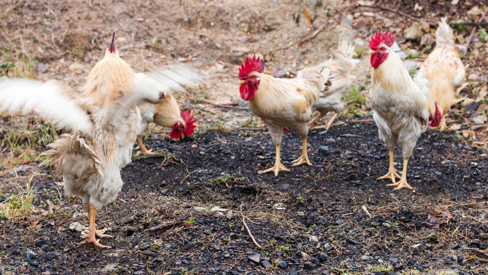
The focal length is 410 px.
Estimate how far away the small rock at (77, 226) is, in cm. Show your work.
Edge pixels: (70, 223), (85, 229)
True size: about 15.5 cm
Apparent size = sqrt((85 - 70)^2 + (229 - 223)^2) = 16 px
Distance from the camera = focal length * true size / apparent size = 410 * 15.5 / 16 = 397.2 cm
